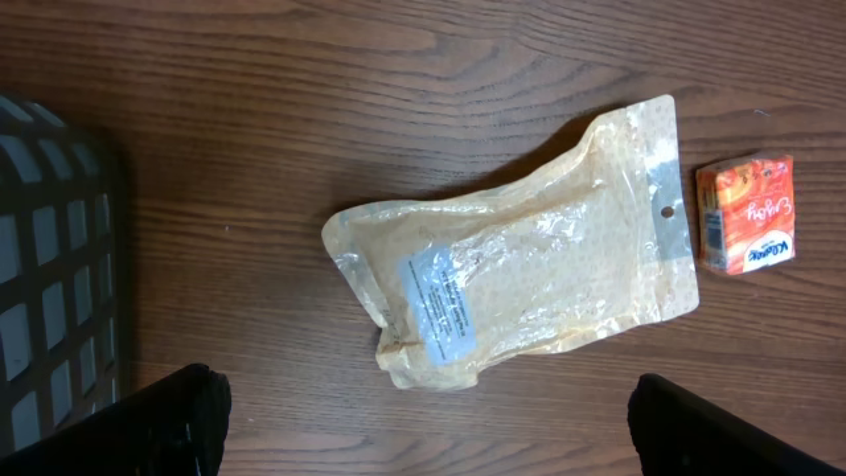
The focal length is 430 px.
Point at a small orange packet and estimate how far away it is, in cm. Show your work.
Pixel: (744, 185)
Edge pixels: (744, 158), (748, 272)
Span in the image = √((748 − 744)² + (272 − 158)²) = 114 px
Real span ≈ 7.7 cm
Depth = focal length × real span ÷ span in the image = 430 × 7.7 ÷ 114 = 29.0 cm
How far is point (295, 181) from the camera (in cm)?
27.1
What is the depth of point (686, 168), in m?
0.301
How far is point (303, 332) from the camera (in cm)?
29.5
